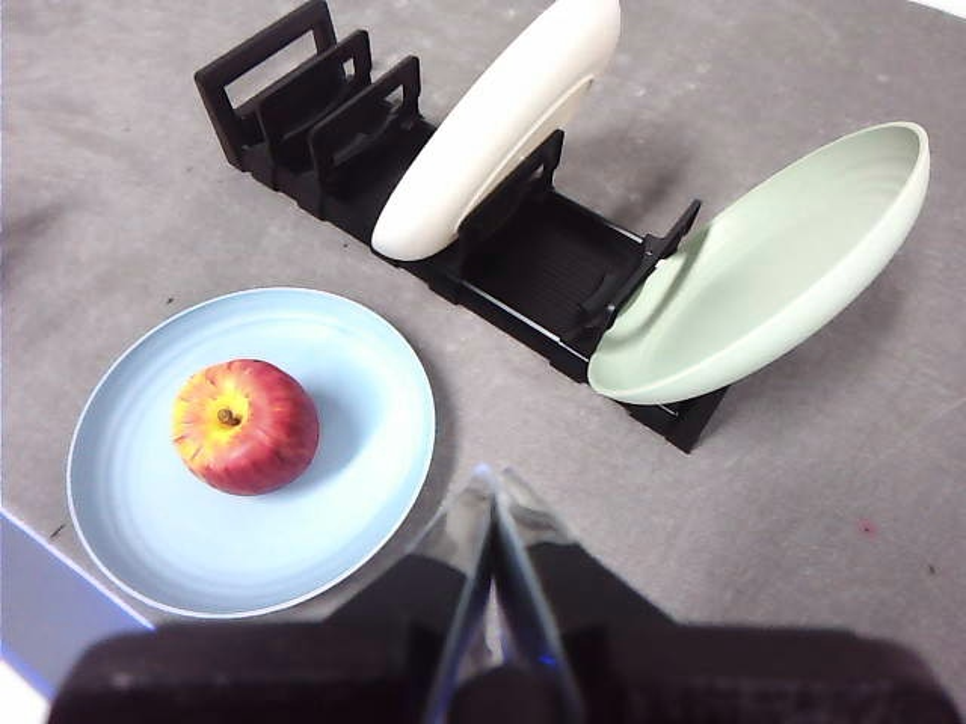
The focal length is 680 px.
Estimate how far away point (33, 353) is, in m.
0.433
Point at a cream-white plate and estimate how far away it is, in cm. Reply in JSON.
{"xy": [506, 113], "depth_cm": 30.4}
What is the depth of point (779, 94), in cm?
57.6
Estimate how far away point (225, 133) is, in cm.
49.0
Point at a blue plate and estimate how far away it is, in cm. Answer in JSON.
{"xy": [364, 392], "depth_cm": 41.8}
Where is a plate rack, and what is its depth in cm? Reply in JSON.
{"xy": [529, 264], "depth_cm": 47.2}
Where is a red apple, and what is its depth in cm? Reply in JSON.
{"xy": [245, 427], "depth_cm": 34.2}
